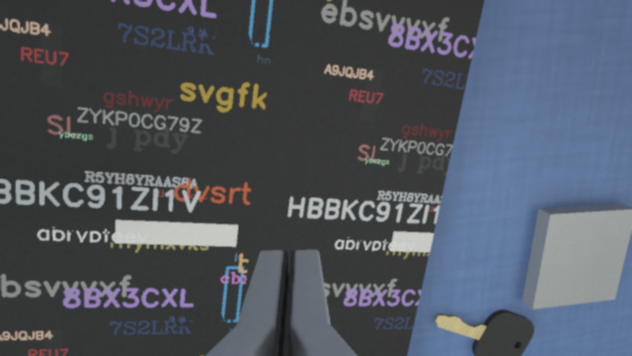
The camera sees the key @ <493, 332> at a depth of 21 cm.
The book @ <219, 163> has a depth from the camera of 15 cm.
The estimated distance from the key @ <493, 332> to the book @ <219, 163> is 15 cm.
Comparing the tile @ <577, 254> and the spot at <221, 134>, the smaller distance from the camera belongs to the spot at <221, 134>.
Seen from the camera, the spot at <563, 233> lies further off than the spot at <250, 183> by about 4 cm.
